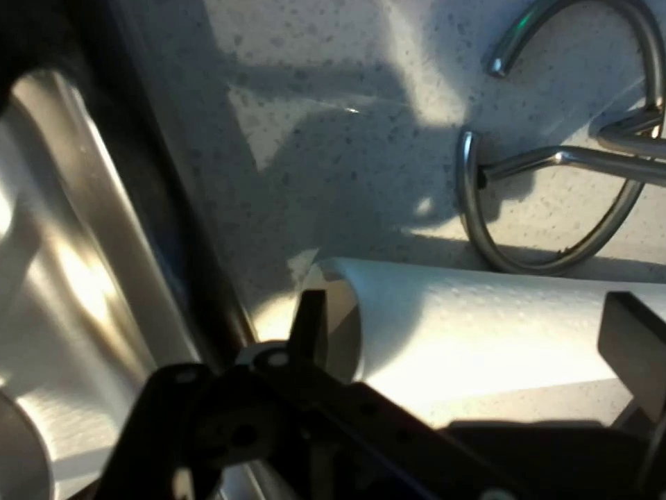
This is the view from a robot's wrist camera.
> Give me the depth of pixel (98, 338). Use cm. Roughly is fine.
17 centimeters
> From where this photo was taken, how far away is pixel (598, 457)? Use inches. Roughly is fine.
3 inches
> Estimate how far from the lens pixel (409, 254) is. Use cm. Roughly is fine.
21 centimeters
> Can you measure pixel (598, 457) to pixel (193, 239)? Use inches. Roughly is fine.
4 inches
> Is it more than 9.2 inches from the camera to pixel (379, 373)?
no
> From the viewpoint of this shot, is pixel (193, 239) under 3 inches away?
no
